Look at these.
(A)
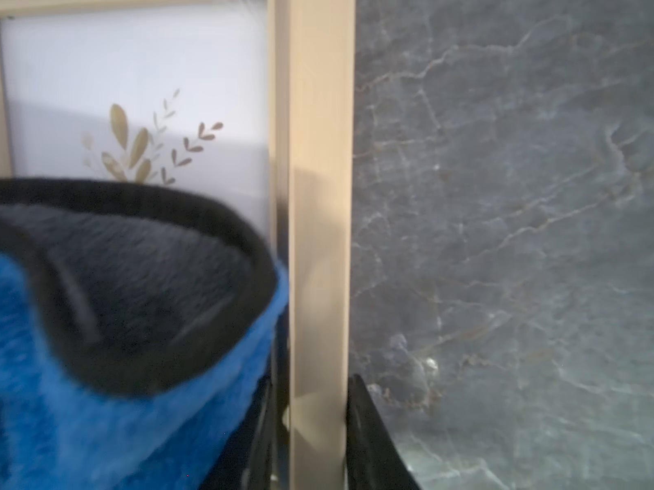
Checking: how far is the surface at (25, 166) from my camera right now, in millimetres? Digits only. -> 98
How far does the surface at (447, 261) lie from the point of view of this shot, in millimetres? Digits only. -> 97
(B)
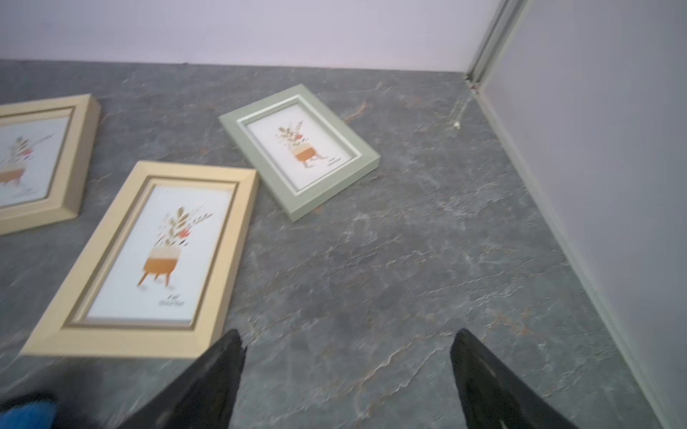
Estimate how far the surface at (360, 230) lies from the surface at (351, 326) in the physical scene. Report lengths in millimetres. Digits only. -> 107
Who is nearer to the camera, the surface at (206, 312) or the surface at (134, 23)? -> surface at (206, 312)
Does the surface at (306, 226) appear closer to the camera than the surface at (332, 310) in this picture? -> No.
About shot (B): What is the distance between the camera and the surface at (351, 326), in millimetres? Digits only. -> 245
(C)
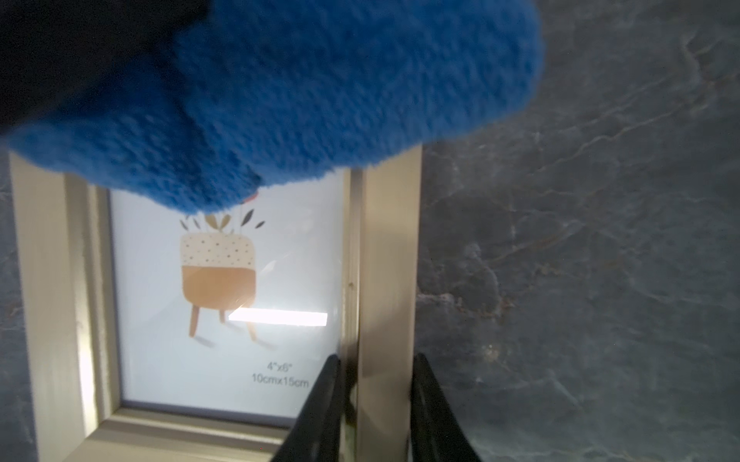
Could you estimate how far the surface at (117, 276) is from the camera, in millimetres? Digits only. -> 106
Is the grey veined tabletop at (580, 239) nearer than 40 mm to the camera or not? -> No.
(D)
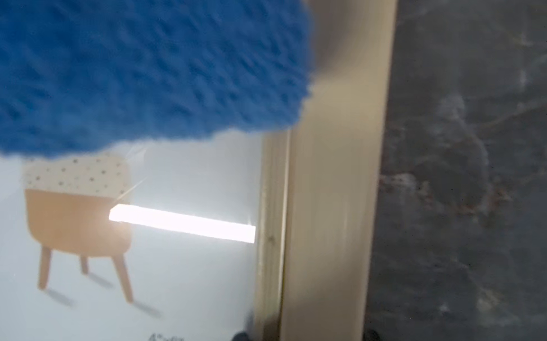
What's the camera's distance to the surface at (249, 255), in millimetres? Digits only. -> 96
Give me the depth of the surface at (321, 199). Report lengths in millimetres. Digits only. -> 76
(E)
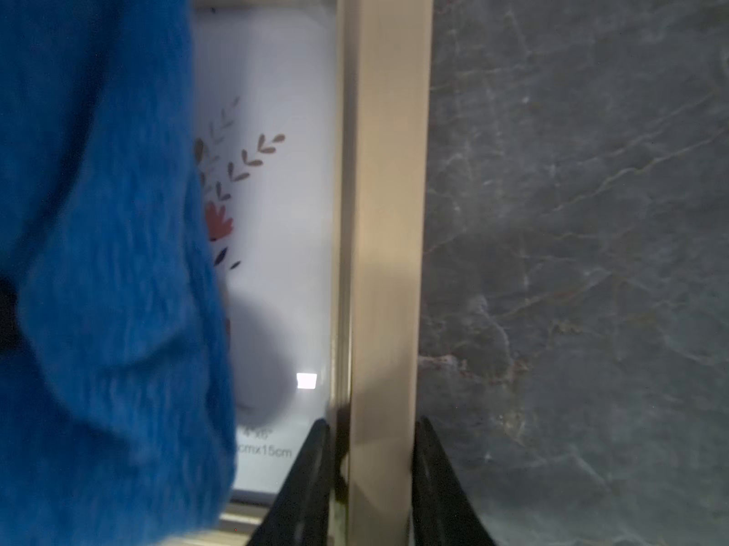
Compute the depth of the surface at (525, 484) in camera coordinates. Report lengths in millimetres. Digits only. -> 99
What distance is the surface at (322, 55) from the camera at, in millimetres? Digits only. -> 91
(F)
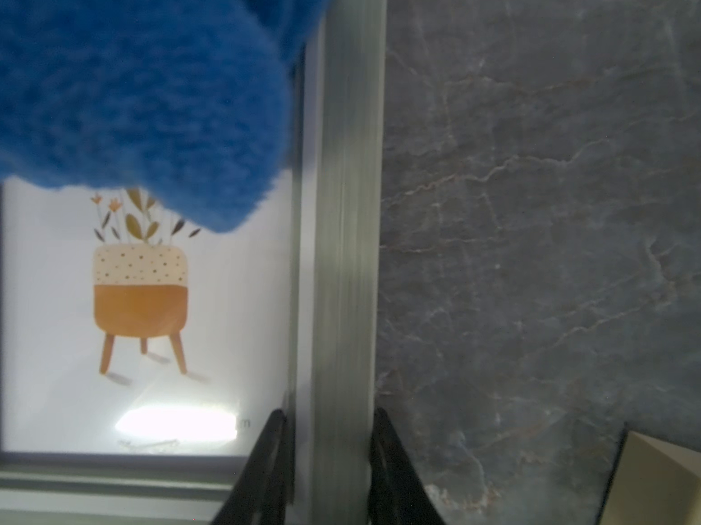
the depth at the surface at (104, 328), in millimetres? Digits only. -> 94
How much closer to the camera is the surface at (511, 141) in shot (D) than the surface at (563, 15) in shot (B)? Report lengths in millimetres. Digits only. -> 277
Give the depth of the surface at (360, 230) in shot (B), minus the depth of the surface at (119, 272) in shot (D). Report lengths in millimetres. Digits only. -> 200
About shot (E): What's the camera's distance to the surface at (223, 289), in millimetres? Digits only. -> 102
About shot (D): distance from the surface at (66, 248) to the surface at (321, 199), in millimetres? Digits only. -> 73
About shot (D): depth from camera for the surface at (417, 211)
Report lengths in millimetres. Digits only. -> 90
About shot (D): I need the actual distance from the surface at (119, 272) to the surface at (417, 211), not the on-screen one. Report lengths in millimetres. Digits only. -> 79
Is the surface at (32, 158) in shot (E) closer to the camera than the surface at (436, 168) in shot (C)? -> Yes.
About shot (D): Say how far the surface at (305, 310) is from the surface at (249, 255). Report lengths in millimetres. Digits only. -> 21
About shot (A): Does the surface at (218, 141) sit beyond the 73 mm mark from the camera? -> Yes.
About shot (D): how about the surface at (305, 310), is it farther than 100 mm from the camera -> No.
